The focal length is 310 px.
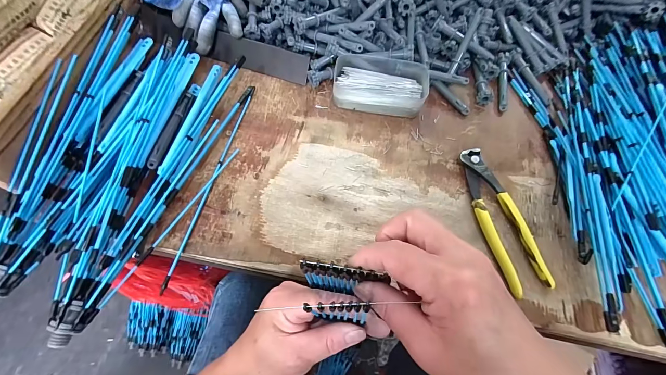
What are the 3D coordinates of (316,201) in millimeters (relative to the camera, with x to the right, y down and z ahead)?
(-18, 16, 345)

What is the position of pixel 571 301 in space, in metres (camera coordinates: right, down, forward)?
(0.241, 0.115, 0.312)

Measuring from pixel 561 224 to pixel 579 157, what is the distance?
85 millimetres

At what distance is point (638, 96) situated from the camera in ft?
1.387

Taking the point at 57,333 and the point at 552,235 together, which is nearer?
the point at 57,333

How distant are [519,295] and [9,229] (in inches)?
18.50

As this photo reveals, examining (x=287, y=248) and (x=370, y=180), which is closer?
(x=287, y=248)

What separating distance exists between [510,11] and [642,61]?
0.195 metres

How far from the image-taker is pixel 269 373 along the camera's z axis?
22.3 centimetres

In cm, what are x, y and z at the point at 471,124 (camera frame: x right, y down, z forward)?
(18.3, -8.3, 40.9)

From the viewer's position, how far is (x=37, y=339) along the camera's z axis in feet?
3.212

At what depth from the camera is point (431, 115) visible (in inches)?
16.23

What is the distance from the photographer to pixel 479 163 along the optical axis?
0.366m

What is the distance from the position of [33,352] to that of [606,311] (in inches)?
55.86

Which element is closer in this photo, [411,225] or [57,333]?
[411,225]

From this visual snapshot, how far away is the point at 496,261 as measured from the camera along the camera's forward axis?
1.062 feet

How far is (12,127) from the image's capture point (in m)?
0.274

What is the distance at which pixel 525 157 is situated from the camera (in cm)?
39.3

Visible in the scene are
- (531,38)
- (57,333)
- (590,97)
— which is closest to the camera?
(57,333)

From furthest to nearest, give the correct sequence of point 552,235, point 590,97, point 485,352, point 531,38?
point 531,38 → point 590,97 → point 552,235 → point 485,352

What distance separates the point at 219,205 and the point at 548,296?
13.88 inches

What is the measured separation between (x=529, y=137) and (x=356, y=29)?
10.60 inches

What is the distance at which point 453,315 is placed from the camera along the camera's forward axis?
149mm
